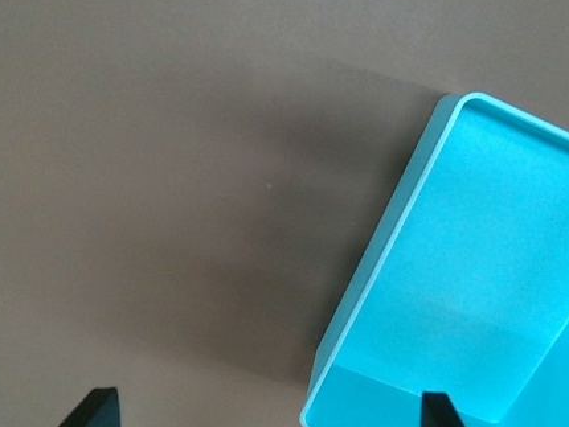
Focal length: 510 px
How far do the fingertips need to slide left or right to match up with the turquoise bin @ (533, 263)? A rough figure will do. right: 23 cm
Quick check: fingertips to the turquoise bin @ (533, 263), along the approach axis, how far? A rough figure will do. ~33 cm
